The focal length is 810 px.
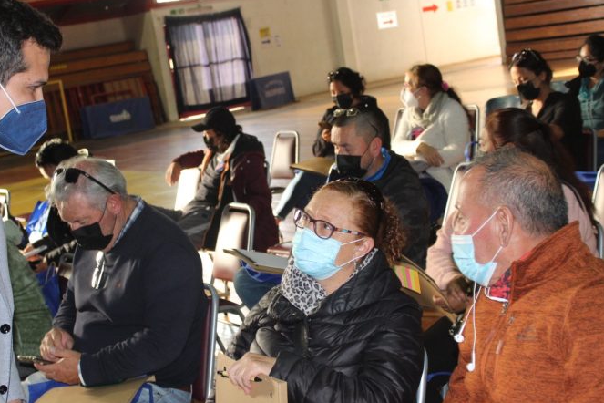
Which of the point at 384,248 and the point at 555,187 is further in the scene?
the point at 384,248

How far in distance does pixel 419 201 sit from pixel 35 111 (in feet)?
7.55

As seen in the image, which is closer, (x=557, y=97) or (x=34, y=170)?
(x=557, y=97)

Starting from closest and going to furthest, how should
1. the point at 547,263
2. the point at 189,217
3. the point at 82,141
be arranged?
1. the point at 547,263
2. the point at 189,217
3. the point at 82,141

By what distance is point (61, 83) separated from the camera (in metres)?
19.2

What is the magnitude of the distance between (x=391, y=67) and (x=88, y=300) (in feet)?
71.4

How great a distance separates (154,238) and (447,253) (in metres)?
1.33

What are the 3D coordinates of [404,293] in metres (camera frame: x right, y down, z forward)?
(0.29, 0.26, 2.33)

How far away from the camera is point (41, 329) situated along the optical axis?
3.53 m

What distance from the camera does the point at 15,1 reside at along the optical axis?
1.85 metres

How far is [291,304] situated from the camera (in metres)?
2.24

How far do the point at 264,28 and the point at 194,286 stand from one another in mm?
20046

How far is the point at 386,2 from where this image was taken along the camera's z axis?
23.9 m

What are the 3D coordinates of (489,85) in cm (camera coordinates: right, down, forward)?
(388, -240, 1699)

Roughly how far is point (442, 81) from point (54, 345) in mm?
4053

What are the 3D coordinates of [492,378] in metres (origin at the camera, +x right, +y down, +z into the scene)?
(0.45, 0.42, 1.94)

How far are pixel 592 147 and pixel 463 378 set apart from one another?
4269 mm

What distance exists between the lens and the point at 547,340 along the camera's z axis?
179 centimetres

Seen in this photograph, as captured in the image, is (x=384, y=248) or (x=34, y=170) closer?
(x=384, y=248)

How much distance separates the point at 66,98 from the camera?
64.5ft

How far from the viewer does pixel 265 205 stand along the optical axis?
533cm

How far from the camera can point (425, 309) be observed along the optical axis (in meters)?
2.89

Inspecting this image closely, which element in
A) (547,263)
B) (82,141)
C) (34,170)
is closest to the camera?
(547,263)
